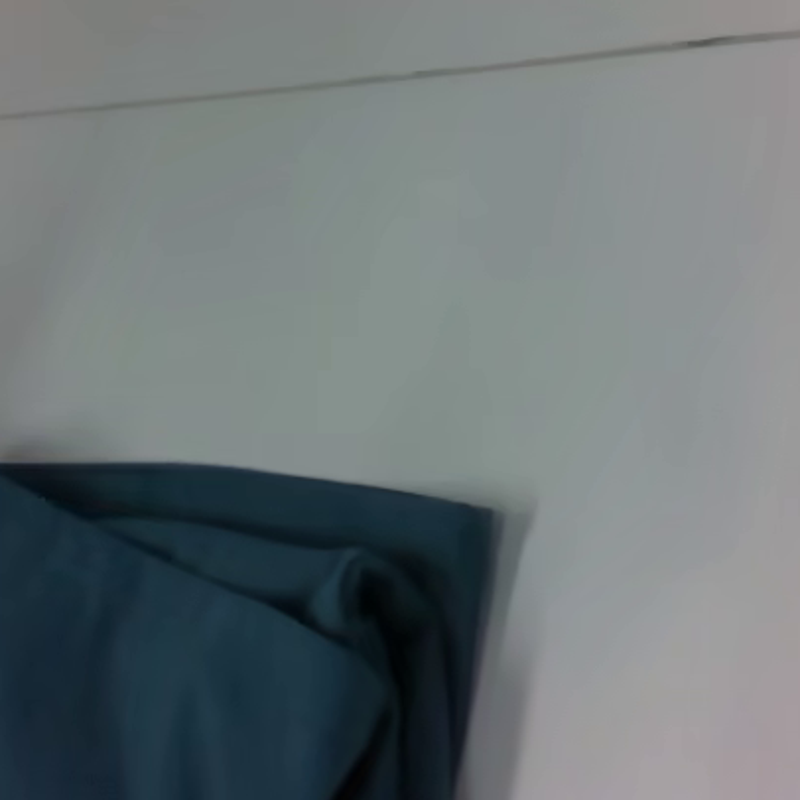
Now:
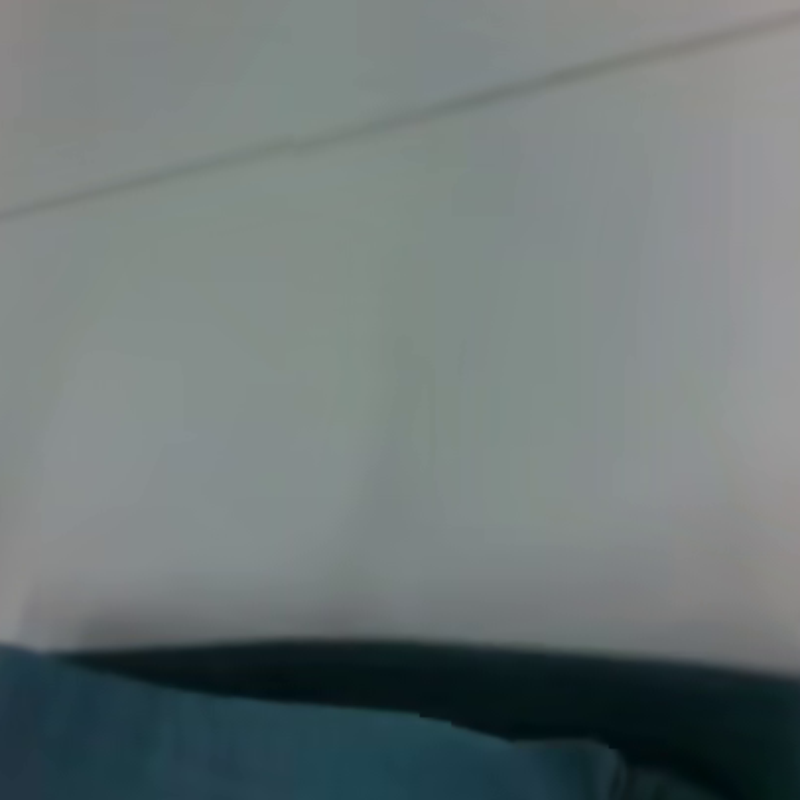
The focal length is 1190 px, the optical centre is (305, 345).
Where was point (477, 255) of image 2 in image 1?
[346, 194]
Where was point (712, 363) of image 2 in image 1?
[481, 293]
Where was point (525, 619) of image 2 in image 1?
[322, 460]
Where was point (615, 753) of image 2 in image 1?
[355, 549]
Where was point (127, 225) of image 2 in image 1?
[96, 135]
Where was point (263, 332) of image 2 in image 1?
[184, 234]
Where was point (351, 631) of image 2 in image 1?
[206, 460]
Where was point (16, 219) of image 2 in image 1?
[11, 118]
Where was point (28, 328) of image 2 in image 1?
[9, 209]
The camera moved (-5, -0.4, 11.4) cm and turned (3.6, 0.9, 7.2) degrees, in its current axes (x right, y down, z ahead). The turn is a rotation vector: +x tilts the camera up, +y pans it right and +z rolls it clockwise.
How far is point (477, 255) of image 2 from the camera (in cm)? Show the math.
Same point in image 1: (346, 194)
Lens distortion: small
Without the rotation = (346, 194) rotated by (-3.6, -0.9, -7.2) degrees = (313, 267)
Disparity in x = 313 − 477 = -164 px
Pixels from centre = 313 − 305 = 8 px
Depth = (focal length × move right − pixels from centre × move ahead) / disparity = (1190 × (-5) − 8 × 11.4) / (-164) = (-5950 − 91.2) / (-164) = -6041.2 / (-164) = 36.8 cm
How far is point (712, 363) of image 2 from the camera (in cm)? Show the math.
Same point in image 1: (481, 293)
Lens distortion: small
Without the rotation = (481, 293) rotated by (-3.6, -0.9, -7.2) degrees = (459, 347)
Disparity in x = 459 − 712 = -253 px
Pixels from centre = 459 − 305 = 154 px
Depth = (focal length × move right − pixels from centre × move ahead) / disparity = (1190 × (-5) − 154 × 11.4) / (-253) = (-5950 − 1755.6) / (-253) = -7705.6 / (-253) = 30.5 cm
